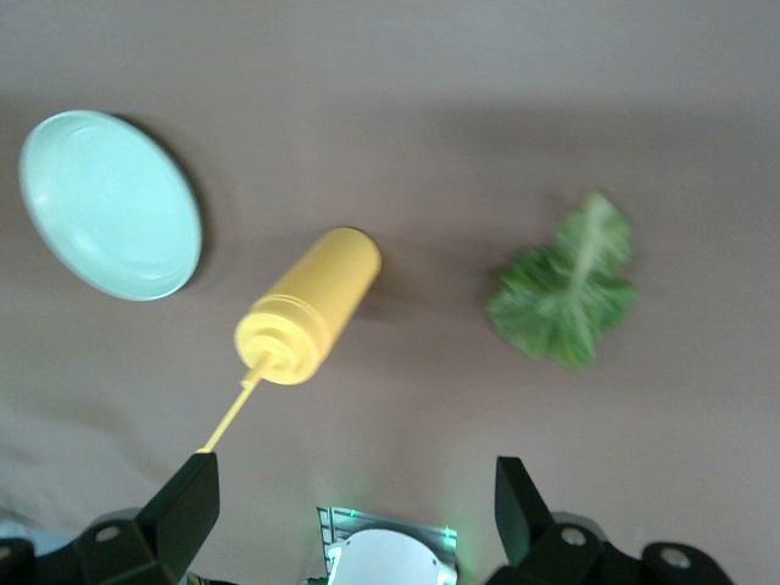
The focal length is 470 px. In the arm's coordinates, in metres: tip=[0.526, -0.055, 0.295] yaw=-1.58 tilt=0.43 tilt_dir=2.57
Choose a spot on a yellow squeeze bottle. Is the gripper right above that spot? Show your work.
Yellow squeeze bottle: pixel (288, 332)
Going straight down, the gripper lands at: (454, 213)
Error right in the picture ≈ -0.092 m
Error up in the picture ≈ -0.037 m
Picture right, in the arm's axes = (cos(yaw), sin(yaw)) = (cos(-1.58), sin(-1.58)) = (-0.009, -1.000)
Picture up, in the arm's axes = (-sin(yaw), cos(yaw)) = (1.000, -0.009)
Move = error right · picture right + error up · picture up = -0.092 · (-0.009, -1.000) + (-0.037) · (1.000, -0.009) = (-0.036, 0.092) m
Target = tip + move = (0.526, -0.055) + (-0.036, 0.092) = (0.490, 0.037) m
Distance to move = √((-0.036)² + 0.092²) = 0.099 m
Lined up (within 0.02 m)? 0.099 ≥ 0.02, so no
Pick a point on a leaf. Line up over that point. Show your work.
Leaf: pixel (562, 297)
Going straight down, the gripper lands at: (454, 213)
Error right in the picture ≈ 0.100 m
Error up in the picture ≈ -0.066 m
Picture right, in the arm's axes = (cos(yaw), sin(yaw)) = (cos(-1.58), sin(-1.58)) = (-0.009, -1.000)
Picture up, in the arm's axes = (-sin(yaw), cos(yaw)) = (1.000, -0.009)
Move = error right · picture right + error up · picture up = 0.100 · (-0.009, -1.000) + (-0.066) · (1.000, -0.009) = (-0.067, -0.099) m
Target = tip + move = (0.526, -0.055) + (-0.067, -0.099) = (0.459, -0.154) m
Distance to move = √((-0.067)² + (-0.099)²) = 0.120 m
Lined up to begin with (within 0.02 m)? 0.120 ≥ 0.02, so no
